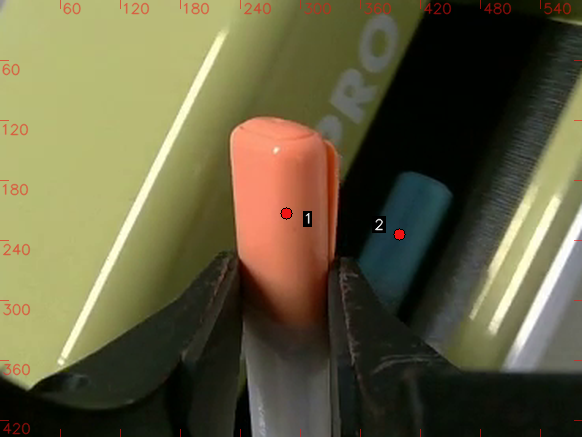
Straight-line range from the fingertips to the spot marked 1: 0.030 meters.
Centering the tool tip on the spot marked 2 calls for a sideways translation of 0.039 meters right.
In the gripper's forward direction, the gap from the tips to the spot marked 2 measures 0.056 meters.
